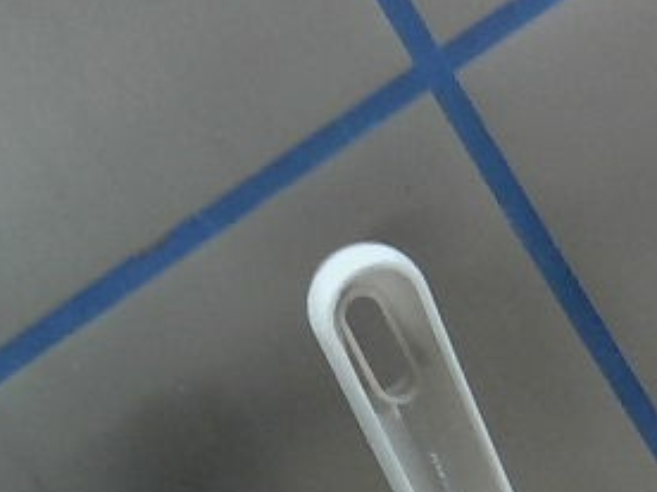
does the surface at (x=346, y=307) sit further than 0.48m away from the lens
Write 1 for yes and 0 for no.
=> 0
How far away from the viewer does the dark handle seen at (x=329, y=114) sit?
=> Not in the image
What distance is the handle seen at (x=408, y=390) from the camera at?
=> Roughly 0.388m
